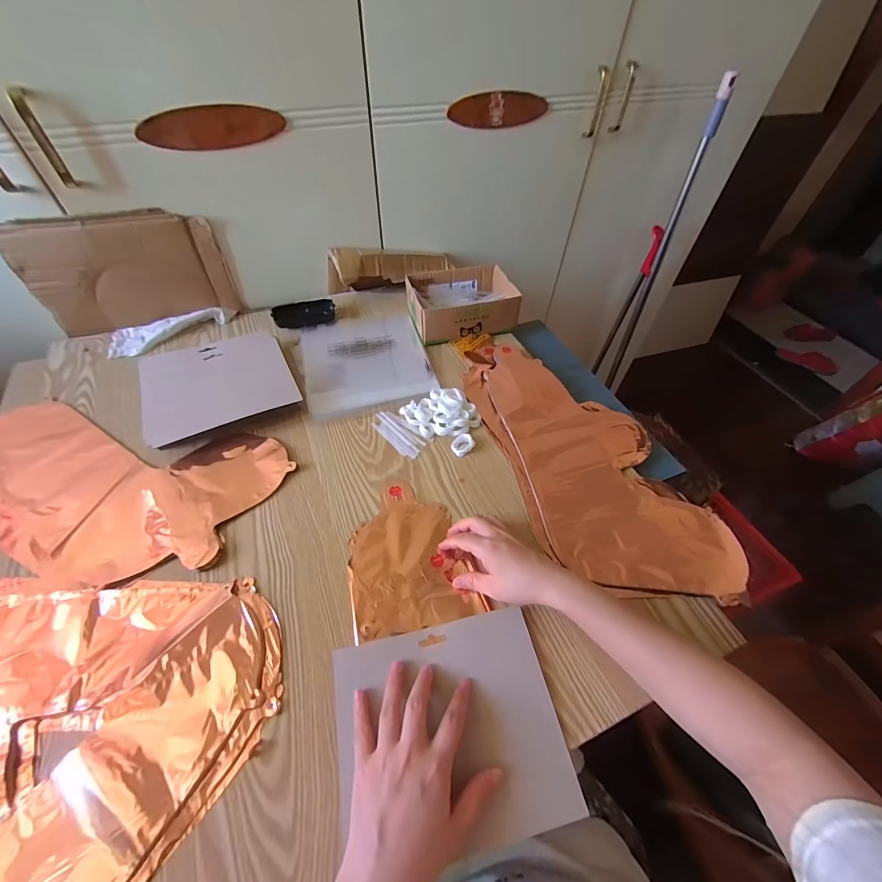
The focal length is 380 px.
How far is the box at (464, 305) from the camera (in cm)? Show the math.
Edges: (409, 313), (521, 294)
Real size ≈ 20.7 cm
Size in the image = √((521 − 409)² + (313 − 294)²) = 114 px
Depth = focal length × real size ÷ size in the image = 380 × 20.7 ÷ 114 = 69.0 cm
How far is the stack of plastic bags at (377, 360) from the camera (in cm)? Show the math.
Edges: (303, 378), (425, 350)
Real size ≈ 21.4 cm
Size in the image = √((425 − 303)² + (378 − 350)²) = 125 px
Depth = focal length × real size ÷ size in the image = 380 × 21.4 ÷ 125 = 65.1 cm
